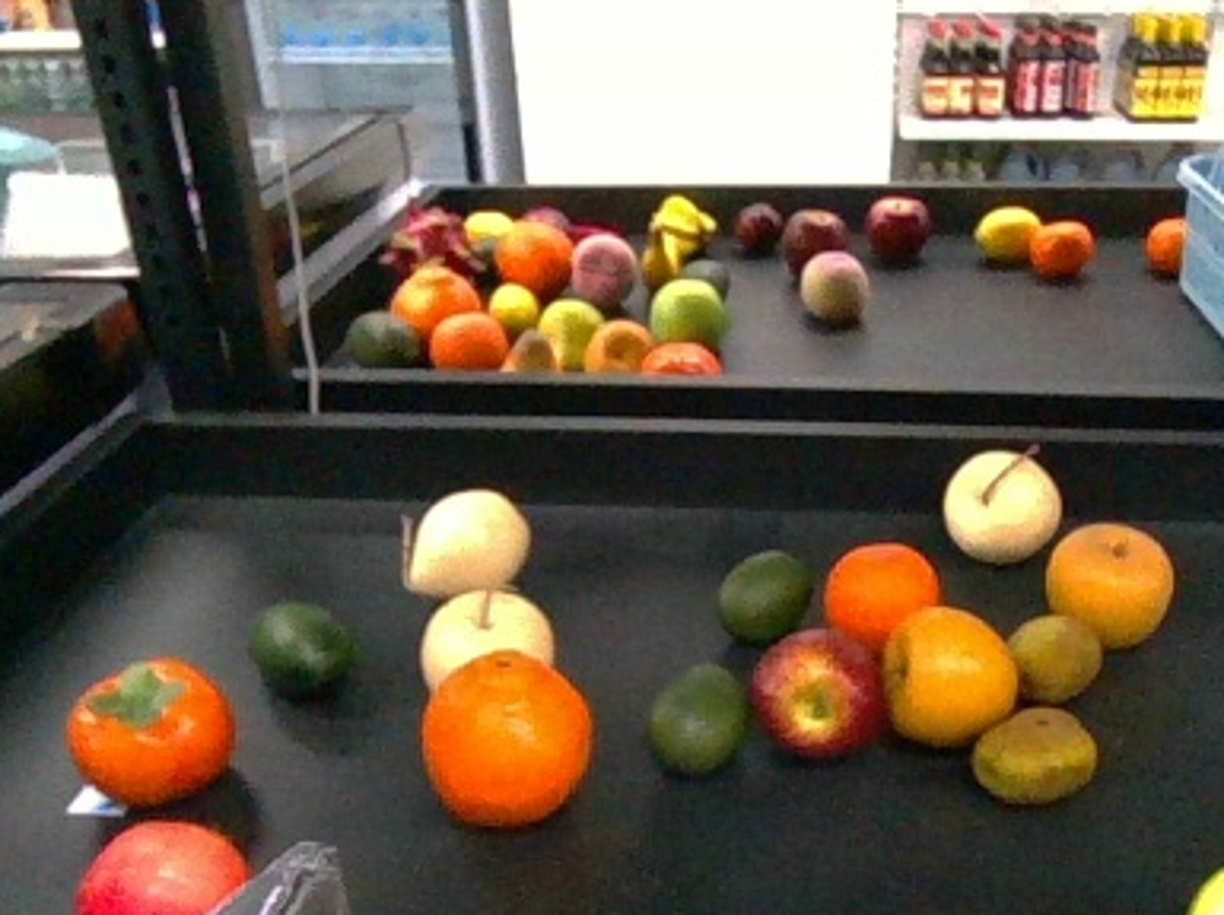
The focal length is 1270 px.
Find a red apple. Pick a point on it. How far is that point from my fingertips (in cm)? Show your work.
Where the fingertips would meet: pixel (843, 894), depth ≈ 10.0 cm
Red apple: pixel (815, 694), depth ≈ 74.2 cm
Forward = object depth - fingertip depth = 74.2 - 10.0 = 64.2 cm
Right of the fingertips ≈ 3.4 cm
Down from the fingertips ≈ 2.7 cm
Straight-line distance = sqrt(forward^2 + right^2 + down^2) = sqrt(64.2^2 + 3.4^2 + 2.7^2) = 64.3 cm
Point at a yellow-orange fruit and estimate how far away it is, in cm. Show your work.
Position in the image: (952, 671)
Opposite edges: (950, 608), (950, 748)
Apparent size = 748 - 608 = 140 px
True size ≈ 8.6 cm
Depth = focal length * true size / apparent size = 1270 * 8.6 / 140 = 78.0 cm
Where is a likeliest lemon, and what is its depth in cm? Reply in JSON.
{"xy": [1006, 236], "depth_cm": 166.7}
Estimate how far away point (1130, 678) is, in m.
0.846
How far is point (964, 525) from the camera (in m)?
0.971
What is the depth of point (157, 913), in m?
0.580
